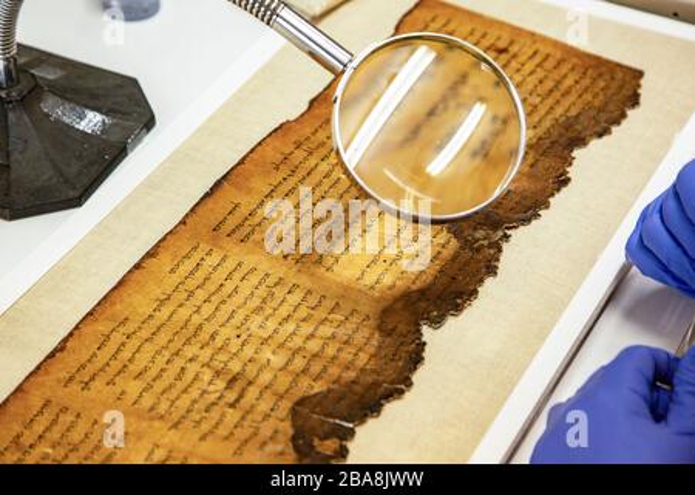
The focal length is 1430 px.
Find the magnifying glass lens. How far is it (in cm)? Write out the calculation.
Pixel: (430, 126)
Endpoints: (345, 81), (515, 172)
Span in pixels = √((515 - 345)² + (172 - 81)²) = 193 px
Physical span ≈ 10.3 cm
Distance from the camera = focal length · physical span / span in pixels = 1430 · 10.3 / 193 = 76.3 cm
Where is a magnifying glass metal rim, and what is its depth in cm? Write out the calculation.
Pixel: (478, 56)
Endpoints: (343, 73), (518, 172)
Span in pixels = √((518 - 343)² + (172 - 73)²) = 201 px
Physical span ≈ 10.2 cm
Distance from the camera = focal length · physical span / span in pixels = 1430 · 10.2 / 201 = 72.6 cm
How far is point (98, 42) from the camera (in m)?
0.97
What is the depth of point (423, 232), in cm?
86.1
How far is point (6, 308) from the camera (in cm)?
82.0
